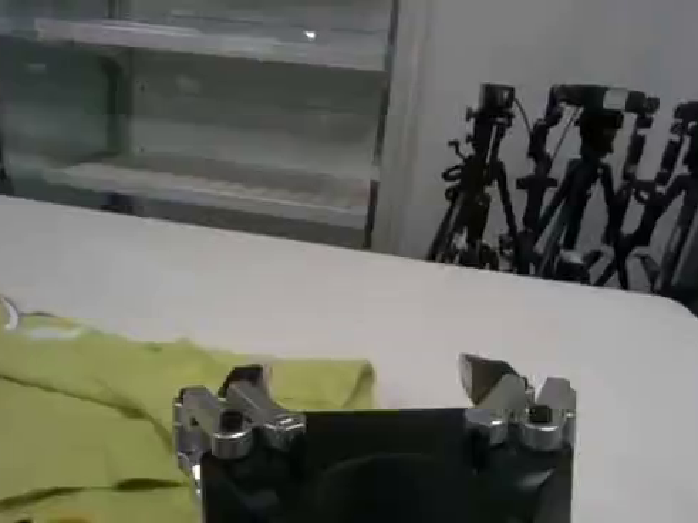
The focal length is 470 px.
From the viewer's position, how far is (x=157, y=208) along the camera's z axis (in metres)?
1.633

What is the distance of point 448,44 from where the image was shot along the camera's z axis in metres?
1.488

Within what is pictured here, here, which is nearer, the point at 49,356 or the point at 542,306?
the point at 49,356

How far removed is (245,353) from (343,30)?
4.075ft

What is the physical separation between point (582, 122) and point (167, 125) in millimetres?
1245

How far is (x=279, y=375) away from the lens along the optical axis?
38.4 cm

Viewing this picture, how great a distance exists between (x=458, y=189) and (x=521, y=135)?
0.491 m

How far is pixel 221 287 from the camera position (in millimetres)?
545

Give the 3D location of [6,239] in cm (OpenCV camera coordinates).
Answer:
(-44.8, -2.9, 62.1)

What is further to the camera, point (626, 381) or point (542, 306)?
point (542, 306)

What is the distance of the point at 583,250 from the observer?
51.10 inches

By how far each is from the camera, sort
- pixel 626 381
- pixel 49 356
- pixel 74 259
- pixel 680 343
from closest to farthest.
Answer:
pixel 49 356 < pixel 626 381 < pixel 680 343 < pixel 74 259

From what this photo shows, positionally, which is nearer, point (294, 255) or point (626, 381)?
point (626, 381)

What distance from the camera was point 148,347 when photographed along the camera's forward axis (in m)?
0.403

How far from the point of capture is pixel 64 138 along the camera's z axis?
1.363m

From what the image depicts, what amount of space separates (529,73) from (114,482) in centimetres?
157.3

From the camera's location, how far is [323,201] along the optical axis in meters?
1.231

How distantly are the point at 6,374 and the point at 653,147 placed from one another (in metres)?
1.663

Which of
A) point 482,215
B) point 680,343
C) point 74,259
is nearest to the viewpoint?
point 680,343

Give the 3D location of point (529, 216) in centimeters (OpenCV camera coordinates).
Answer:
(46.1, -11.4, 119.1)

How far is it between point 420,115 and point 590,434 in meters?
1.340

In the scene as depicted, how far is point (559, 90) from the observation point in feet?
3.575

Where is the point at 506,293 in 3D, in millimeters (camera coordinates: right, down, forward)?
(206, 42, 607)
